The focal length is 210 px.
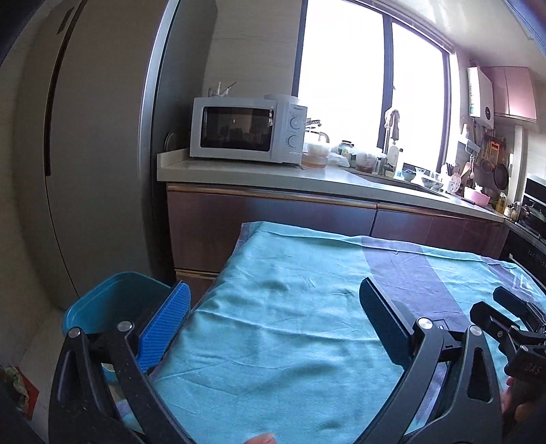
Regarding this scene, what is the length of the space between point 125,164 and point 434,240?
1.231 metres

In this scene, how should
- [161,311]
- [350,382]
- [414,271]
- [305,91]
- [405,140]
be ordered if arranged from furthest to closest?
1. [405,140]
2. [305,91]
3. [414,271]
4. [350,382]
5. [161,311]

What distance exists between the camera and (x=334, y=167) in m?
1.099

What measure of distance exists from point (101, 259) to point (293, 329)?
732 millimetres

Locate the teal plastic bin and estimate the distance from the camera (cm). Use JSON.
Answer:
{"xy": [112, 301], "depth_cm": 28.1}

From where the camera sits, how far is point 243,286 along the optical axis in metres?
0.264

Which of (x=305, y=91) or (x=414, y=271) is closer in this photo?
(x=414, y=271)

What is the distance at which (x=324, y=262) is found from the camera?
346 millimetres

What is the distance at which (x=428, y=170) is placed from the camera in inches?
52.85

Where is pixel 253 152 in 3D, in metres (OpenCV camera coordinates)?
(-0.082, -0.260, 0.765)

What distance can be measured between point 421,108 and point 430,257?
1496 mm

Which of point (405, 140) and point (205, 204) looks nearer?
point (205, 204)

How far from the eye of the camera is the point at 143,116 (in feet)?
1.419

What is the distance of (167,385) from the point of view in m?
0.120

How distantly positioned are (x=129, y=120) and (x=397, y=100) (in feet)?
5.295

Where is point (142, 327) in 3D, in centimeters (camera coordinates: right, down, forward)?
(-5.4, 4.3, 6.4)

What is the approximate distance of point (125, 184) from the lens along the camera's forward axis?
0.480 metres

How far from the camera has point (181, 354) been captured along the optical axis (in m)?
0.155
